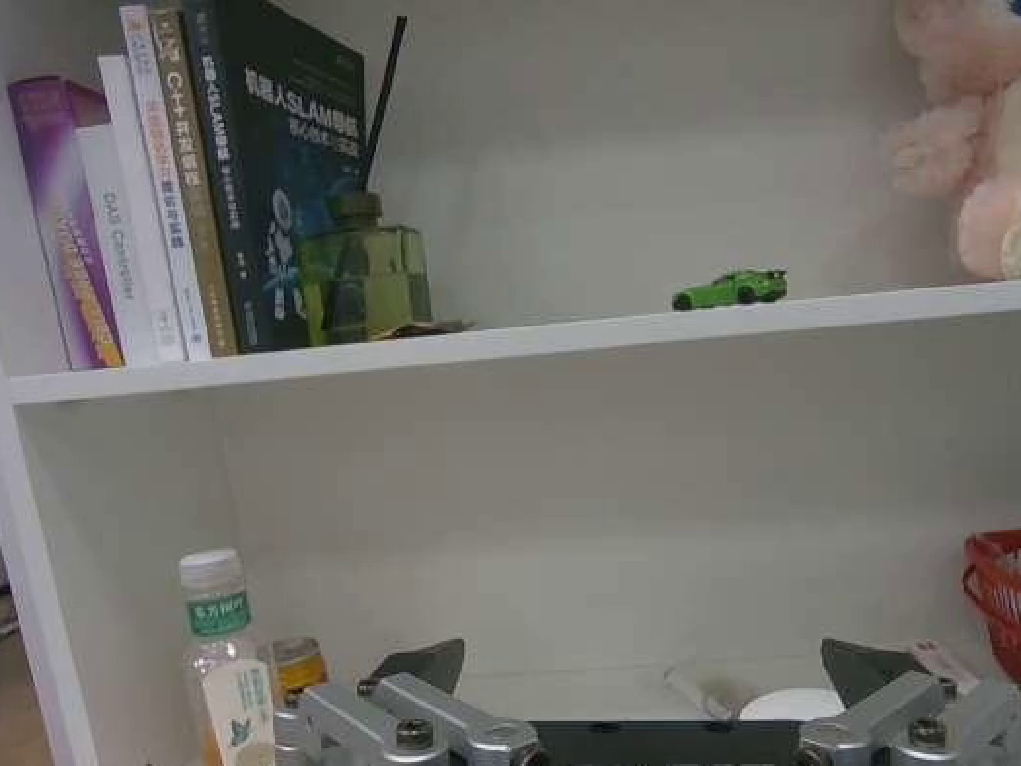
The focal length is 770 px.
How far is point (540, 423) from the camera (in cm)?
74.4
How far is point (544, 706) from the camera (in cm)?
72.2
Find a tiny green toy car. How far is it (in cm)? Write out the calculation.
Location: (733, 291)
Opposite edges: (678, 293), (786, 283)
Span in pixels = sqrt((786 - 678)^2 + (293 - 283)^2) = 108 px
Physical span: about 7.6 cm
Depth = focal length * physical span / span in pixels = 770 * 7.6 / 108 = 54.2 cm
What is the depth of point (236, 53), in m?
0.53
